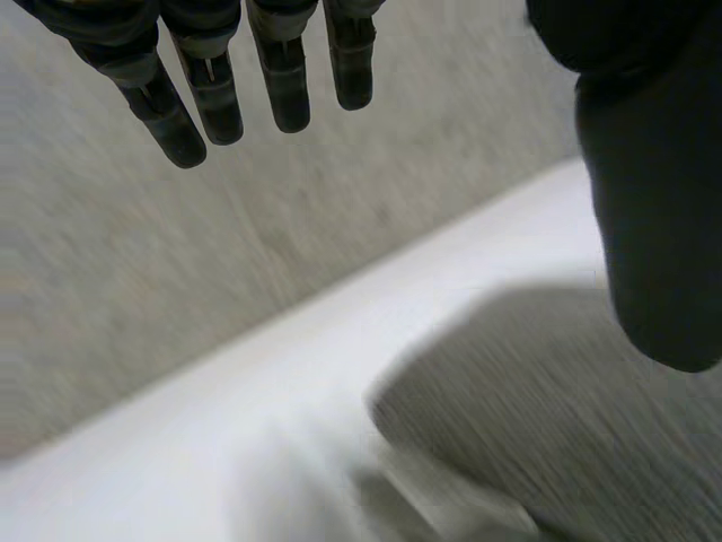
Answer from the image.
Q1. Which one's nearer, pixel (x=197, y=317) or pixel (x=87, y=456)?
A) pixel (x=197, y=317) B) pixel (x=87, y=456)
A1. B

Q2. Is pixel (x=571, y=81) or pixel (x=144, y=370) the nearer one?
A) pixel (x=144, y=370) B) pixel (x=571, y=81)
A2. A

Q3. I need the actual distance from pixel (x=90, y=128) to pixel (x=210, y=395), not the on-screen one.
A) 5 centimetres B) 19 centimetres C) 10 centimetres D) 37 centimetres
A3. D

Q4. Between pixel (x=90, y=128) and pixel (x=116, y=444), which is further from where the shot was taken?
A) pixel (x=116, y=444) B) pixel (x=90, y=128)
A4. B

Q5. Let me know whether pixel (x=210, y=395) is farther from the camera than 100 centimetres.
A) Yes B) No
A5. B

